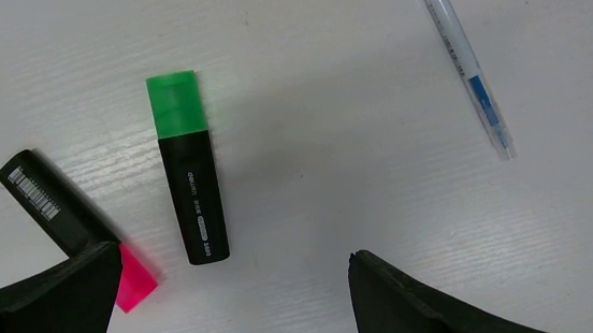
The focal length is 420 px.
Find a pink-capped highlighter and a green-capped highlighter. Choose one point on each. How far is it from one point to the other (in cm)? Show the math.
Pink-capped highlighter: pixel (78, 229), depth ~ 22.9 cm
Green-capped highlighter: pixel (190, 168), depth ~ 22.5 cm
Difference across the image ~ 7.0 cm
Depth difference = 22.9 - 22.5 = 0.4 cm
Distance = sqrt(difference across the image**2 + depth difference**2) = sqrt(7.0**2 + 0.4**2) = 7.0 cm
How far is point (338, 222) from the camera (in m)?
0.246
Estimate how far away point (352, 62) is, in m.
0.231
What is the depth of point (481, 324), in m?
0.080
